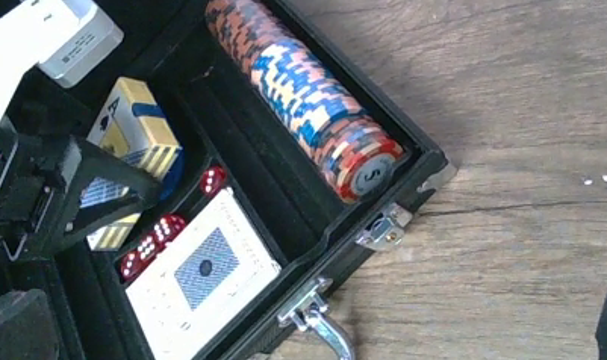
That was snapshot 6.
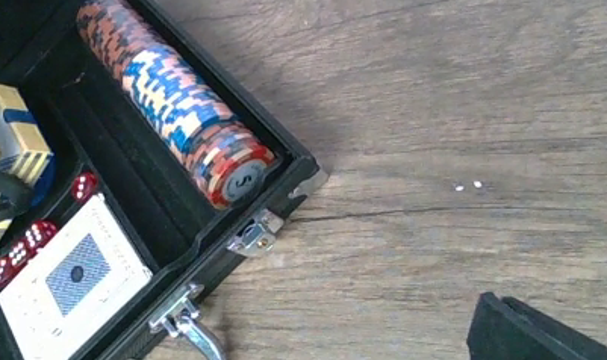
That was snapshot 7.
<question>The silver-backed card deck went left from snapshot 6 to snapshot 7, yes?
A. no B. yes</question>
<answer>B</answer>
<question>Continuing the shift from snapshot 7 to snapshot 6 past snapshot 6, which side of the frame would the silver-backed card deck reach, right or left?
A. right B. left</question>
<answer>A</answer>
